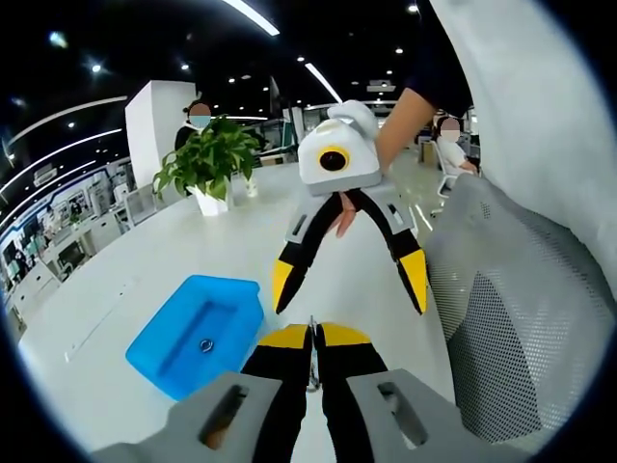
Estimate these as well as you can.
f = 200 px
Input: How far away from the viewer does the potted plant @ 207,159 sit?
A: 321.7 cm B: 172.9 cm C: 93.0 cm D: 50.0 cm
Output: D: 50.0 cm
Input: If you measured from the camera, would the point at 422,340 or the point at 336,96 be closer?
A: the point at 422,340 B: the point at 336,96
Output: A: the point at 422,340
Input: The point at 298,178 vs the point at 373,103, which is nearer the lens?
A: the point at 298,178 B: the point at 373,103
Output: A: the point at 298,178
Input: Give me the range from the camera to the point at 451,206.
A: 85.0 cm B: 151.0 cm C: 26.9 cm D: 47.9 cm
Output: C: 26.9 cm
Input: If I'm looking through this camera, how far away is the point at 235,206?
A: 149.8 cm B: 72.9 cm
Output: B: 72.9 cm
Input: How far is it from the potted plant @ 207,159 over to the point at 298,178?
A: 149.3 cm B: 238.3 cm C: 93.6 cm D: 58.6 cm
Output: D: 58.6 cm
Input: Please verify whether the lens is less than 10 cm from the point at 338,202.
A: Yes B: No
Output: B: No
